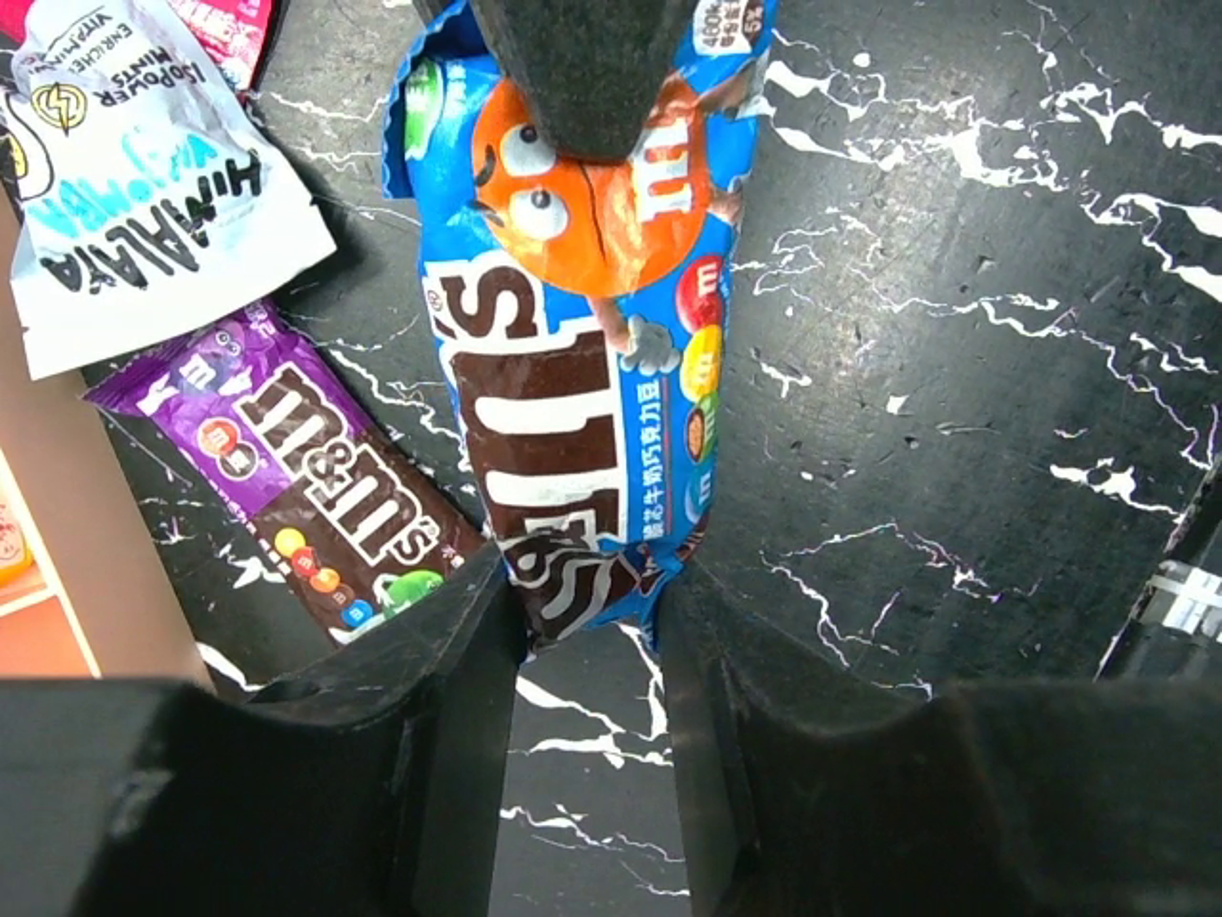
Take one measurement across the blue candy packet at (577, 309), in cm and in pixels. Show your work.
Real span ≈ 4.1 cm
Endpoints: (425, 290), (724, 329)
Apparent span = √((724 − 425)² + (329 − 290)²) = 302 px
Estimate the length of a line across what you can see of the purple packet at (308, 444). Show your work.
Real span ≈ 4.9 cm
Endpoints: (235, 517), (353, 400)
Apparent span = √((353 − 235)² + (517 − 400)²) = 166 px
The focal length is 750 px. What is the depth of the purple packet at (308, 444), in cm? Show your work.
Depth = focal length × real span ÷ apparent span = 750 × 4.9 ÷ 166 = 22.1 cm
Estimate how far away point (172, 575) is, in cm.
25.4
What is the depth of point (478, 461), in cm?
10.8
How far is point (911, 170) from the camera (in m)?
0.214
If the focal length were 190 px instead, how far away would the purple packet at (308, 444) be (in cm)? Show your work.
Depth = focal length × real span ÷ apparent span = 190 × 4.9 ÷ 166 = 5.6 cm
